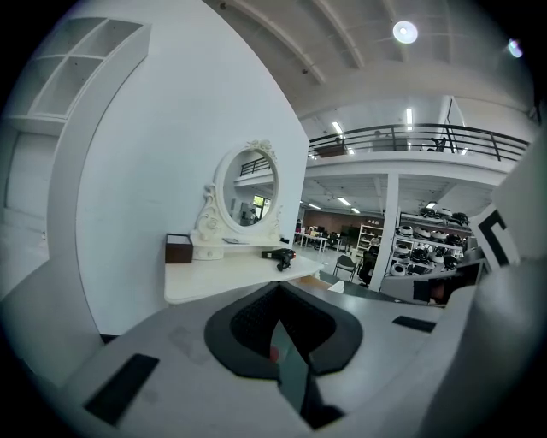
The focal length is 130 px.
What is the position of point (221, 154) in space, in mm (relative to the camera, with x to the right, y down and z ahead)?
(-334, -403, 718)

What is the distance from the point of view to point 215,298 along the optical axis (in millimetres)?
73

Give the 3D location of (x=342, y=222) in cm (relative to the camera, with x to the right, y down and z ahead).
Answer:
(303.9, 16.1, 552.2)

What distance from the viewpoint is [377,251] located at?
2.280 meters

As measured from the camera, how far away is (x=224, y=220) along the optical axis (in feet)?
2.566

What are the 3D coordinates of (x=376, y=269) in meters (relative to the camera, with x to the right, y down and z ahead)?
(1.954, 0.966, 2.045)

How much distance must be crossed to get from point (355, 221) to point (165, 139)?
250.72 inches

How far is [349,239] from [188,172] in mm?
6226

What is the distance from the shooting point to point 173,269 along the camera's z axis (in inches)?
17.45

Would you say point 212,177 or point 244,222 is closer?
point 212,177

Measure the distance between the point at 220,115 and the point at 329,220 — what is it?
19.120 feet

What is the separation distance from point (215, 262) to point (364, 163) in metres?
3.178

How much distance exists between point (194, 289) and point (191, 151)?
679 millimetres

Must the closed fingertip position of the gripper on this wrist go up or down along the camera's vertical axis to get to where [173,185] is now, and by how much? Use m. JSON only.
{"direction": "up", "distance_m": 0.233}

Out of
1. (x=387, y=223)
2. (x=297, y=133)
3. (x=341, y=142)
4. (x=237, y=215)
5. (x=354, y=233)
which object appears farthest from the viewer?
(x=354, y=233)

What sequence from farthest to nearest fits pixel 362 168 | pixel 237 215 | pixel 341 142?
pixel 341 142, pixel 362 168, pixel 237 215

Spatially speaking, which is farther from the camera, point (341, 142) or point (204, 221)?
point (341, 142)

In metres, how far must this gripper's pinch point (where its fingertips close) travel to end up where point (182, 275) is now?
0.520

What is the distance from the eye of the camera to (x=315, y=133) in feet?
13.696

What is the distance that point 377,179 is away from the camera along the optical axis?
100.89 inches

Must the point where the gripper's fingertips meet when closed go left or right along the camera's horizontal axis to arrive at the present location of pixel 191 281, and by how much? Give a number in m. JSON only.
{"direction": "left", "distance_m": 0.322}

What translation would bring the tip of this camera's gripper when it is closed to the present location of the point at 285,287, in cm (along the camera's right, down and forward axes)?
(-0.1, -0.1, -1.6)

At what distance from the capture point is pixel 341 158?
268.5 centimetres

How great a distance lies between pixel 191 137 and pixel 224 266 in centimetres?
72.5

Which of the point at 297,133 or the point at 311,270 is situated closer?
the point at 311,270

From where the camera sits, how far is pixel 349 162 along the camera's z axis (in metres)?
2.563

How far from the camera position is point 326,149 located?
3.243 meters
